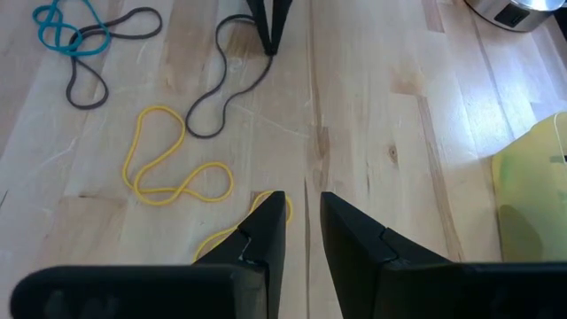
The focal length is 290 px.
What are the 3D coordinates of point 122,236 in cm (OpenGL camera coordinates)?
(-10.9, -5.3, -19.7)

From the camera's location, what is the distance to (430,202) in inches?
9.83

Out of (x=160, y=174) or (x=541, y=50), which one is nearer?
(x=160, y=174)

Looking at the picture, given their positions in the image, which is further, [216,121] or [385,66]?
[385,66]

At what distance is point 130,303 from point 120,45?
0.909 ft

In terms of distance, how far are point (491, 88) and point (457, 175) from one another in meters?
0.13

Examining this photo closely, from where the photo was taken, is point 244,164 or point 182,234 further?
point 244,164

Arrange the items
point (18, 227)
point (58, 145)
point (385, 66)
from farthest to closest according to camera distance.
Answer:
point (385, 66) → point (58, 145) → point (18, 227)

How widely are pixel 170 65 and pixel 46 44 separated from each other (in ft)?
0.33

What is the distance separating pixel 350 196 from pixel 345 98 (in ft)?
0.31

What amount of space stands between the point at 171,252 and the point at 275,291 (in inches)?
5.81

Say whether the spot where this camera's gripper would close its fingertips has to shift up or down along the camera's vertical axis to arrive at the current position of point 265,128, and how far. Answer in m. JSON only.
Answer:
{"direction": "up", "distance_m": 0.044}

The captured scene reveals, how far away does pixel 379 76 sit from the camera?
294 millimetres

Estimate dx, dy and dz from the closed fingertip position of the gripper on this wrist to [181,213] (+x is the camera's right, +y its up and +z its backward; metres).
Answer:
(-0.084, -0.022, -0.100)

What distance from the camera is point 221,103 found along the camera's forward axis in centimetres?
24.9

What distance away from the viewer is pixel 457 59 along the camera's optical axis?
0.33 meters

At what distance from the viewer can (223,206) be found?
0.22 m

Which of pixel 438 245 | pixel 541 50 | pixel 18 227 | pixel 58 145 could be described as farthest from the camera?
pixel 541 50

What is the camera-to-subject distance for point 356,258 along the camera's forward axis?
71 millimetres

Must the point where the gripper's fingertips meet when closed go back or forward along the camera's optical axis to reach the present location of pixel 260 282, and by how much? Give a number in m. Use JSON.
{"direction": "back", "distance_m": 0.058}

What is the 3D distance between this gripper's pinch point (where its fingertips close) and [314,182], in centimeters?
12.9

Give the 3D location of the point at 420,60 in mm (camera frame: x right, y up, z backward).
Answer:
(152, 107, -314)

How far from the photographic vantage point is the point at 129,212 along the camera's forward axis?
203 mm

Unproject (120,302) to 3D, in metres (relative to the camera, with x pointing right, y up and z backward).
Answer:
(-0.019, -0.017, -0.034)

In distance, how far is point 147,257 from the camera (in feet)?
0.64

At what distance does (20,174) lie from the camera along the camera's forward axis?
20.0 cm

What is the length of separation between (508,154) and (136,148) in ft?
1.05
